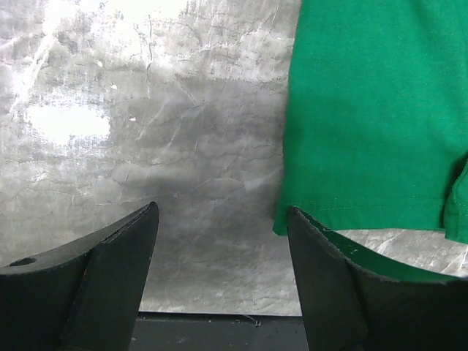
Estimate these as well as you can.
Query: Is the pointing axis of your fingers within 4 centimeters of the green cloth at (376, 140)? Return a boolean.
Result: false
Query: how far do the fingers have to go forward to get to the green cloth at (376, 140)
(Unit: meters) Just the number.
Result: 0.034
